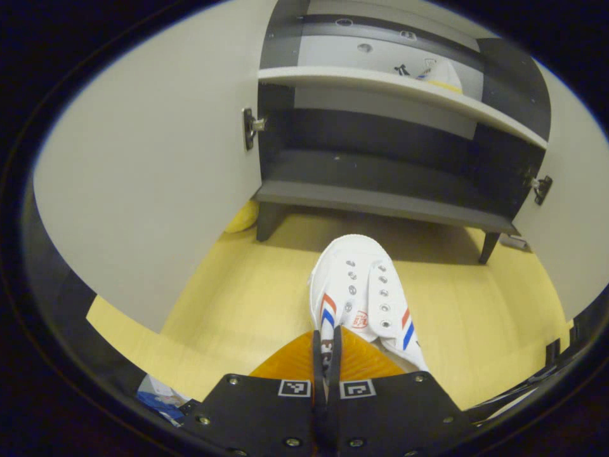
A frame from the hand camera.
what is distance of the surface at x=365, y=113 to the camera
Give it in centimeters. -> 37.1 centimeters, roughly.
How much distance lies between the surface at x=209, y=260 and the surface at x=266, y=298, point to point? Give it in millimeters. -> Best guess: 148 millimeters.
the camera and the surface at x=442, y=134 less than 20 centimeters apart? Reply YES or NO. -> NO
